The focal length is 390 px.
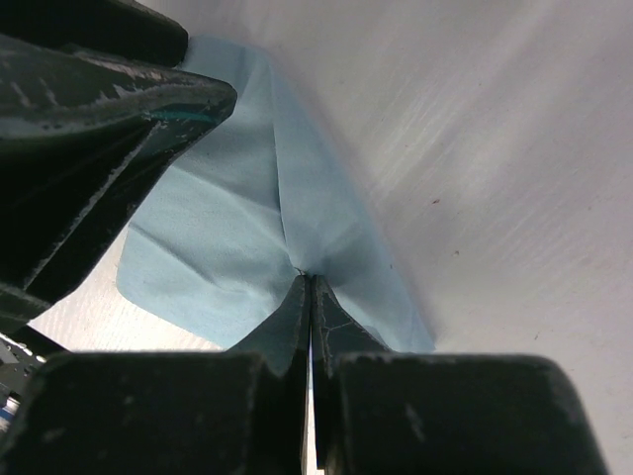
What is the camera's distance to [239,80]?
127 millimetres

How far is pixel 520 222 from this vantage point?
128 mm

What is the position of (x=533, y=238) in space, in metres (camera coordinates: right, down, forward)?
(0.073, 0.000, 0.130)

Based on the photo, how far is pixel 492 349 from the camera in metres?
0.150

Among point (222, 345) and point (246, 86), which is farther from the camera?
point (222, 345)

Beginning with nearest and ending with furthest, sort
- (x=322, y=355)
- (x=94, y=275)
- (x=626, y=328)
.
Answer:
(x=322, y=355), (x=626, y=328), (x=94, y=275)

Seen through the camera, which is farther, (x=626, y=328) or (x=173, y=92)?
(x=626, y=328)

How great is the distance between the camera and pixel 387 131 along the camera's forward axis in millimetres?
125

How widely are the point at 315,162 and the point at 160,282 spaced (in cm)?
8.9

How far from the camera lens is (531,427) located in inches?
1.21

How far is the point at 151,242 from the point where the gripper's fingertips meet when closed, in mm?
70

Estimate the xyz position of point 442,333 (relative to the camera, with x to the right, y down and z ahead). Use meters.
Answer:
(0.050, 0.037, 0.151)

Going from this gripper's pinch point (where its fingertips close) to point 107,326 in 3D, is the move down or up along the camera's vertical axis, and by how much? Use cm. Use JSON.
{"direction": "down", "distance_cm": 2.6}

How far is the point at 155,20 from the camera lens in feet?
0.352

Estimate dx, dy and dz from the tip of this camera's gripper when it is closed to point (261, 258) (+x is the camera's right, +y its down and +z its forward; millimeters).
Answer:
(-20, -9, 2)

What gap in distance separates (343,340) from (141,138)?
6.7 cm

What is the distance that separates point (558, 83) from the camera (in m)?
0.111

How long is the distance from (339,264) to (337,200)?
0.082 ft

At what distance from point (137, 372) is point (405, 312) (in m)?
0.127

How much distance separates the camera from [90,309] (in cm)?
18.6

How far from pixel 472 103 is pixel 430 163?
0.85 inches

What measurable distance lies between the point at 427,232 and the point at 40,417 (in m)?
0.123

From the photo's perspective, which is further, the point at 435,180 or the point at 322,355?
the point at 435,180

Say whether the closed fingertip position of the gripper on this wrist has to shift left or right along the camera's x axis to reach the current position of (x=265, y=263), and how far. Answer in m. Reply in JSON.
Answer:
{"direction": "left", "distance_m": 0.018}

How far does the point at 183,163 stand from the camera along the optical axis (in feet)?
0.468

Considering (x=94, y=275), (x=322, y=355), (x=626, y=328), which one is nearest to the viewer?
(x=322, y=355)

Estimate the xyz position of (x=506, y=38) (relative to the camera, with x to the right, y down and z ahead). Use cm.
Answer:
(5.4, -5.7, 10.9)
